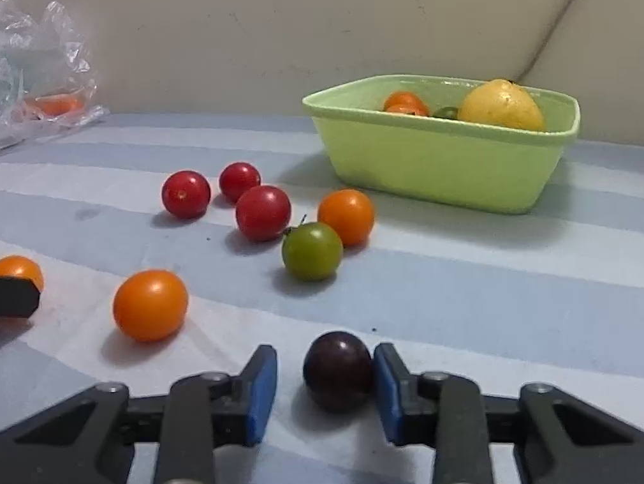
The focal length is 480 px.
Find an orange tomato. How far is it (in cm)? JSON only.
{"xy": [150, 302], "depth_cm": 18.3}
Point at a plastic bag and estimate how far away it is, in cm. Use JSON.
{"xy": [23, 74], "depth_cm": 52.2}
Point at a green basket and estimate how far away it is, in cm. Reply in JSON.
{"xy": [427, 158], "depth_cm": 26.9}
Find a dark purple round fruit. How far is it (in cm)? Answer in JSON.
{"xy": [338, 363], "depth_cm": 13.8}
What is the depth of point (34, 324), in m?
0.208
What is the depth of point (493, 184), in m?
0.262
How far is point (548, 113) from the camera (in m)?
0.354
